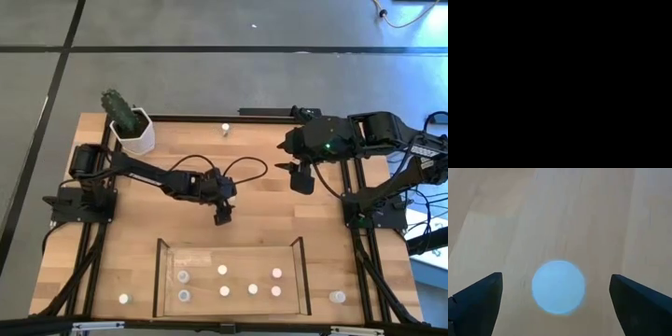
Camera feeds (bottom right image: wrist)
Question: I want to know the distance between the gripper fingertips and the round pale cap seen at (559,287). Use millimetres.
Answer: 13 millimetres

